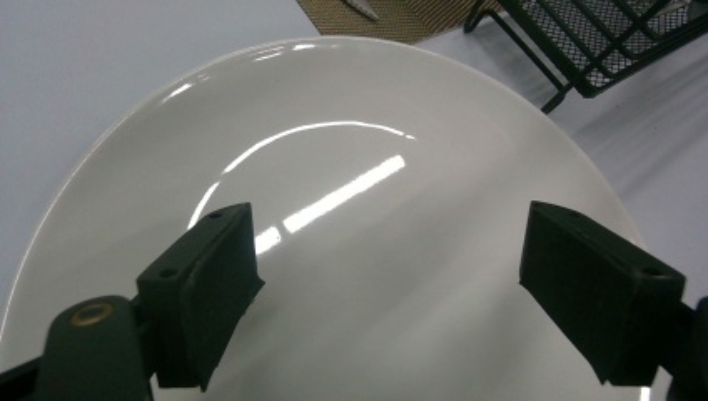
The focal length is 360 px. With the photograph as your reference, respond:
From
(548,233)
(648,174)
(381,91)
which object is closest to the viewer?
(548,233)

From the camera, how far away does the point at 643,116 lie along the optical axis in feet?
0.661

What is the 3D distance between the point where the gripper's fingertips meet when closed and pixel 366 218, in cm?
3.2

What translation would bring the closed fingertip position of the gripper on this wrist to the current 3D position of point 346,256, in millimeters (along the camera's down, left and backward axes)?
(14, 12, -24)

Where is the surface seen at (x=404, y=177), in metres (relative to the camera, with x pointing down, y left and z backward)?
(-0.010, -0.021, -0.154)

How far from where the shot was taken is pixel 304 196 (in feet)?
0.470

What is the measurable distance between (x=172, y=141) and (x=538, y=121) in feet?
0.476

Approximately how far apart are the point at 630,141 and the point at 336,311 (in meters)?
0.181

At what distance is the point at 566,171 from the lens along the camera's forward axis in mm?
150

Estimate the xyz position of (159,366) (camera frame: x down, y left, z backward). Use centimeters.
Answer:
(2.9, 3.4, -6.4)

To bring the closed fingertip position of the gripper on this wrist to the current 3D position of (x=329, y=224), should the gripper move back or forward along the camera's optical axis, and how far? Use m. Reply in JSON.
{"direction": "forward", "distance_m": 0.028}

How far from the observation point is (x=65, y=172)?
0.132 m

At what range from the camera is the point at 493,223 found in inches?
5.99

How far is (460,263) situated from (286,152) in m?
0.083

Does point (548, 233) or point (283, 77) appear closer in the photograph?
point (548, 233)

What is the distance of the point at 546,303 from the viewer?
0.088 m

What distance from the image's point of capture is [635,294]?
64 mm

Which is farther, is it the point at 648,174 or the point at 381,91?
the point at 648,174

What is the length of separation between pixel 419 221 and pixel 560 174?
0.205 ft

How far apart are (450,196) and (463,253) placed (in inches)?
0.96

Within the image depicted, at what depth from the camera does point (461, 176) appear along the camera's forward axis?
157 millimetres

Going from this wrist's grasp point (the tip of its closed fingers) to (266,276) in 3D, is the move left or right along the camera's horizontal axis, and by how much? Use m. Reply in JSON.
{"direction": "left", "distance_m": 0.041}

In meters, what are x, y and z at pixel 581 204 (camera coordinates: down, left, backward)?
(0.002, -0.093, -0.147)

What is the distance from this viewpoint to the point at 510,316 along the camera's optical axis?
139 millimetres

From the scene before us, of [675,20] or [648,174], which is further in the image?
[648,174]

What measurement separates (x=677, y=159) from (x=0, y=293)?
300 mm

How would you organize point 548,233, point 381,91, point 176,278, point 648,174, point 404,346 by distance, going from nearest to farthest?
point 176,278
point 548,233
point 404,346
point 381,91
point 648,174
